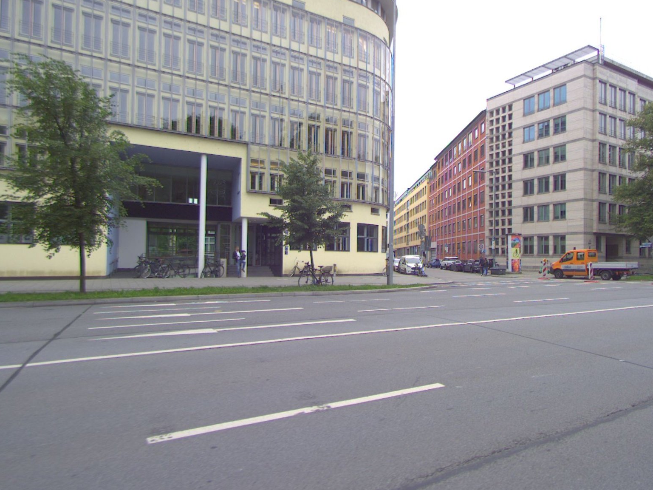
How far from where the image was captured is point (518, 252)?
4142 centimetres

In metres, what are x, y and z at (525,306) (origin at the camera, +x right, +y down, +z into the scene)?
(5.29, 1.56, 10.85)

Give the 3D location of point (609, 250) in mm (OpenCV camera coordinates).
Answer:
(33660, 573, 47981)

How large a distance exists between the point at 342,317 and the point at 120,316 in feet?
14.3

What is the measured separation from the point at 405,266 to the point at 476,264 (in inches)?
291

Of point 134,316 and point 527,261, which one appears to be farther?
point 527,261

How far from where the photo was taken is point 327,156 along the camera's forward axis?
1105 inches

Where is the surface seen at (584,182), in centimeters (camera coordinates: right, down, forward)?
(2666, -616, 4187)

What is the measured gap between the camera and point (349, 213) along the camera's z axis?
1135 inches

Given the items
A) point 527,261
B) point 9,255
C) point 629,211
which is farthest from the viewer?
point 527,261

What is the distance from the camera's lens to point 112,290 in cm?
1362

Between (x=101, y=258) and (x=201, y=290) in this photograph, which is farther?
(x=101, y=258)

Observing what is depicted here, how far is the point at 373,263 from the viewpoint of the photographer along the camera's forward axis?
30285 mm

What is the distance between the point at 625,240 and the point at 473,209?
59.7 ft

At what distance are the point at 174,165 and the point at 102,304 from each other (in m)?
19.2

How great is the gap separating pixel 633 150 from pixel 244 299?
4108 cm

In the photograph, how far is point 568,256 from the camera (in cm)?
3305

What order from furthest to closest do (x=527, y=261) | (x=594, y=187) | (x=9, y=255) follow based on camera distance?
(x=527, y=261)
(x=594, y=187)
(x=9, y=255)

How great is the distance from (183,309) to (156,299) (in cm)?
310

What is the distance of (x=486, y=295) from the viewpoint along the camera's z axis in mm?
14518

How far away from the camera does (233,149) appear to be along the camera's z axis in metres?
25.2

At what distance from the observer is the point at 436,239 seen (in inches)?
3069

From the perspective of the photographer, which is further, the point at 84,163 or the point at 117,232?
the point at 117,232
